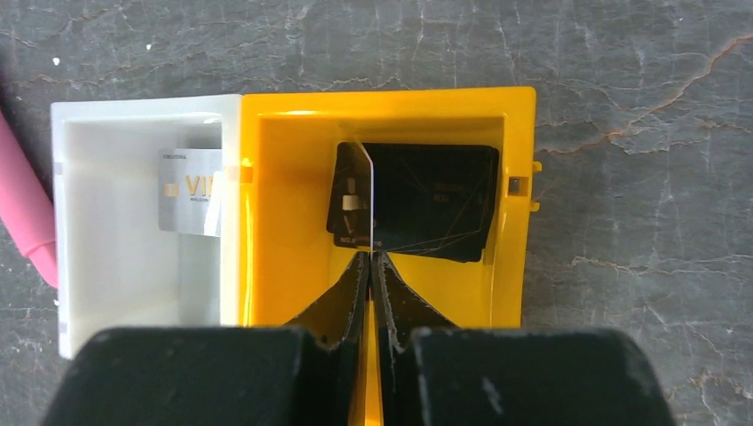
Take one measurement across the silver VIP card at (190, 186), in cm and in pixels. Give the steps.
Actual size ≈ 5.3 cm
Endpoints: (190, 149), (190, 233)
Size in the image = 233 - 149 = 84 px
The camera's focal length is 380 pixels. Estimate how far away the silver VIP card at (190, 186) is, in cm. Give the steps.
Distance = focal length · actual size / size in the image = 380 · 5.3 / 84 = 24.0 cm
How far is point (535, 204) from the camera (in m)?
0.136
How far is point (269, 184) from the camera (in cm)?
17.1
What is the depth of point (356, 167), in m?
0.218
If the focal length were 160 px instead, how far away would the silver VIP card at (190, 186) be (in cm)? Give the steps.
Distance = focal length · actual size / size in the image = 160 · 5.3 / 84 = 10.1 cm
